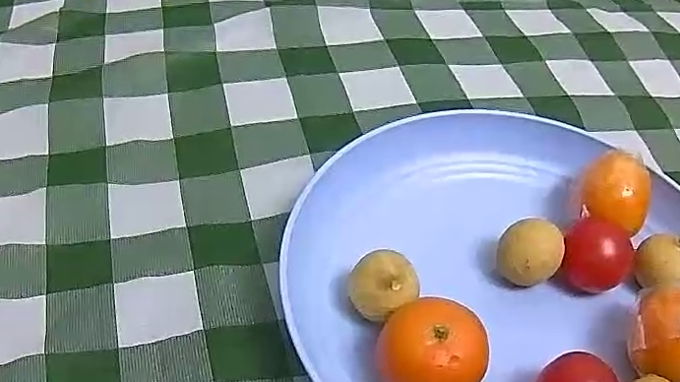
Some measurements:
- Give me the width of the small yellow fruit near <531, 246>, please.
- roughly 2.7 centimetres
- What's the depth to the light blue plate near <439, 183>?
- roughly 32.4 centimetres
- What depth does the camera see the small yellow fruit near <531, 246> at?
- roughly 28.6 centimetres
